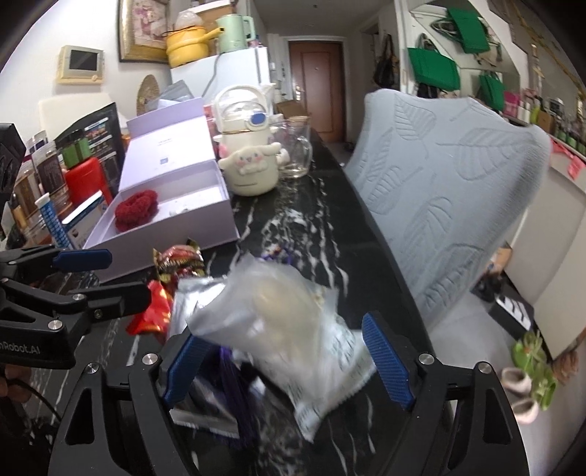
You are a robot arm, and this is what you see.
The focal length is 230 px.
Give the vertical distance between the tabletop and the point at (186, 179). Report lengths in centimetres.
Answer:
3.3 centimetres
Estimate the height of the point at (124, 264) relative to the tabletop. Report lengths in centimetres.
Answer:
1.5 centimetres
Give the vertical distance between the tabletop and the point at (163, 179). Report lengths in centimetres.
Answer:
4.8 centimetres
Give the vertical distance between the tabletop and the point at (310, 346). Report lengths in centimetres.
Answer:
5.1 centimetres
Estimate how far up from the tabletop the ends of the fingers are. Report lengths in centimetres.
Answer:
5.7 centimetres
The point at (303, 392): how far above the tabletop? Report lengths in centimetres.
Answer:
4.2 centimetres
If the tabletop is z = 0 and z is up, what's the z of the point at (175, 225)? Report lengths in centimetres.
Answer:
4.5 centimetres
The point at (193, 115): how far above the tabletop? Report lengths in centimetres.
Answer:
15.6 centimetres
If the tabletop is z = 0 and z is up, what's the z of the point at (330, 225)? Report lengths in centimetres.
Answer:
0.0 centimetres
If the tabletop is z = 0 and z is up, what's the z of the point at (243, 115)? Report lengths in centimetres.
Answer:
14.4 centimetres
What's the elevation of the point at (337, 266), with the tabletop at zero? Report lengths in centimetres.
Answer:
0.0 centimetres
